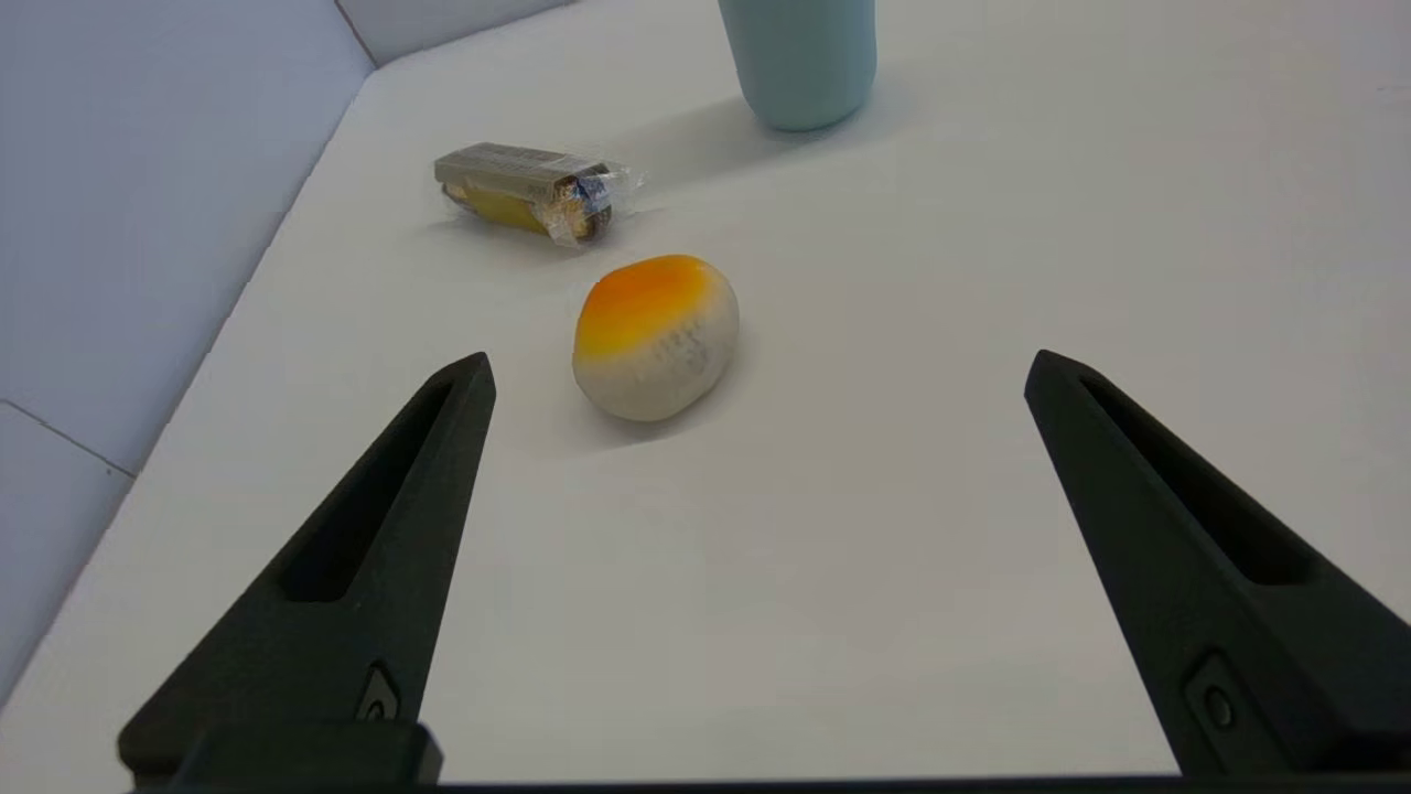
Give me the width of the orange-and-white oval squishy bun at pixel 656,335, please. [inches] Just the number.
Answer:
2.3
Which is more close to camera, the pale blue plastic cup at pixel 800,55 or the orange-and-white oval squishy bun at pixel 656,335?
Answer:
orange-and-white oval squishy bun
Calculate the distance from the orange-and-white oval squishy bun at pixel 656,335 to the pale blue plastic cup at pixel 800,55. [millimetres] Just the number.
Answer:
169
